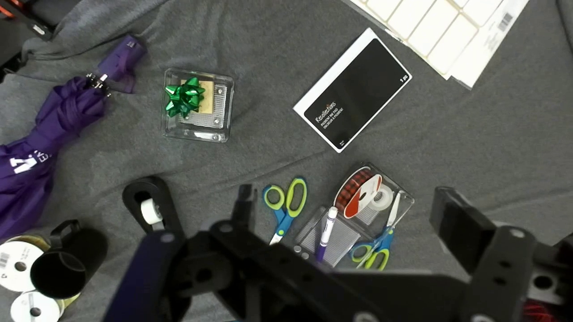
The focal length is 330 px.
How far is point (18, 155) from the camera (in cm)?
51.3
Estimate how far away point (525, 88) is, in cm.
66.7
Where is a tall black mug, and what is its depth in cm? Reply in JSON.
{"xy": [62, 271], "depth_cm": 57.7}
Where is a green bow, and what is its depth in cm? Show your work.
Location: (186, 96)
Edges: (168, 104), (202, 93)
Size in the image = √((202 - 168)² + (104 - 93)²) = 36 px
Real size ≈ 5.4 cm
Depth = focal length · real size / size in the image = 330 · 5.4 / 36 = 49.5 cm
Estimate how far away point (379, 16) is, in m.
0.595
